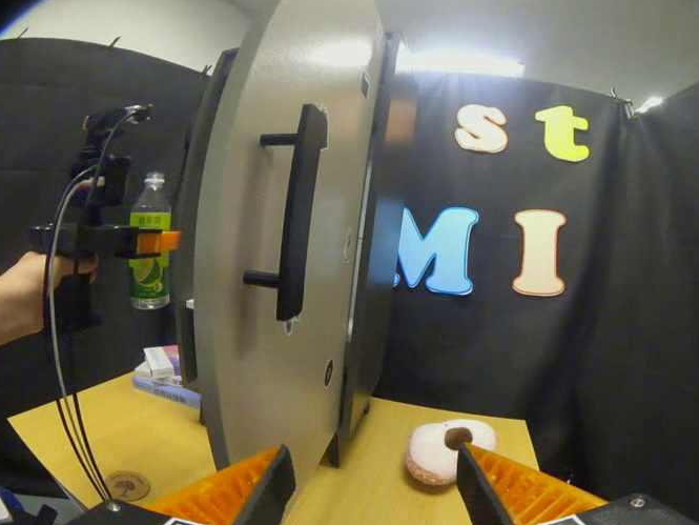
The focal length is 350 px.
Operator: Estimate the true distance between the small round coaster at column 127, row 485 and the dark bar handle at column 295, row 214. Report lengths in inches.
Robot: About 22.1 in.
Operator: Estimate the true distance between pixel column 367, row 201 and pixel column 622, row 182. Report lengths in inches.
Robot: About 36.9 in.
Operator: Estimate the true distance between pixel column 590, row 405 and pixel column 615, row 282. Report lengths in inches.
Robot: About 16.6 in.
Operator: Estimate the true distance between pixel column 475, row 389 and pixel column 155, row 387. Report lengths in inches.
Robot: About 35.6 in.
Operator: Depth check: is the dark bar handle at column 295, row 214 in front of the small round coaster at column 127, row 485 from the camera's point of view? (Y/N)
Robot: Y.
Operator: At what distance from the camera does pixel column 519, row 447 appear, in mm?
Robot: About 580 mm.
